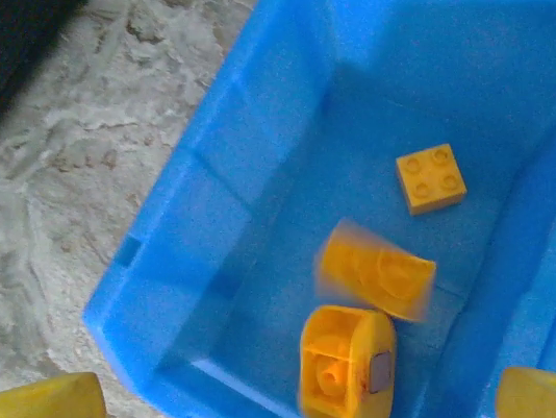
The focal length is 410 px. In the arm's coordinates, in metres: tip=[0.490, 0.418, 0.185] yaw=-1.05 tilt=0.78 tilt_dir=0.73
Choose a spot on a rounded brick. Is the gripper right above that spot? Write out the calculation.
Rounded brick: at (348, 373)
Spot straight below the gripper: (342, 379)
Offset right in the picture: about 0.003 m
Offset up in the picture: about 0.003 m
Picture right, in the arm's axes = (cos(yaw), sin(yaw)) = (cos(-1.05), sin(-1.05)) = (0.498, -0.867)
Picture up, in the arm's axes = (-sin(yaw), cos(yaw)) = (0.867, 0.498)
Move = offset right * picture right + offset up * picture up = 0.003 * (0.498, -0.867) + 0.003 * (0.867, 0.498) = (0.004, -0.001) m
New position = tip + move = (0.490, 0.418) + (0.004, -0.001) = (0.494, 0.417) m
Distance to move = sqrt(0.004^2 + (-0.001)^2) = 0.004 m
Lined up (within 0.02 m)? 0.004 < 0.02, so yes
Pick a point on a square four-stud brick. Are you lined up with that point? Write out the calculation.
Square four-stud brick: at (431, 178)
Spot straight below the gripper: (342, 379)
Offset right in the picture: about 0.054 m
Offset up in the picture: about 0.108 m
Picture right, in the arm's axes = (cos(yaw), sin(yaw)) = (cos(-1.05), sin(-1.05)) = (0.498, -0.867)
Picture up, in the arm's axes = (-sin(yaw), cos(yaw)) = (0.867, 0.498)
Move = offset right * picture right + offset up * picture up = 0.054 * (0.498, -0.867) + 0.108 * (0.867, 0.498) = (0.121, 0.007) m
New position = tip + move = (0.490, 0.418) + (0.121, 0.007) = (0.611, 0.425) m
Distance to move = sqrt(0.121^2 + 0.007^2) = 0.121 m
Lined up (within 0.02 m)? 0.121 >= 0.02, so no
